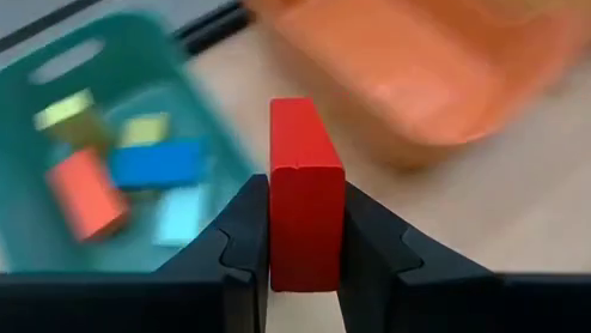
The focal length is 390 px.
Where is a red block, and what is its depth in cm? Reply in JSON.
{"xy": [304, 191], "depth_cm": 7.7}
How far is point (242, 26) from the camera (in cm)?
35.0
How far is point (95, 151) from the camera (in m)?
0.29
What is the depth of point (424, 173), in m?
0.28
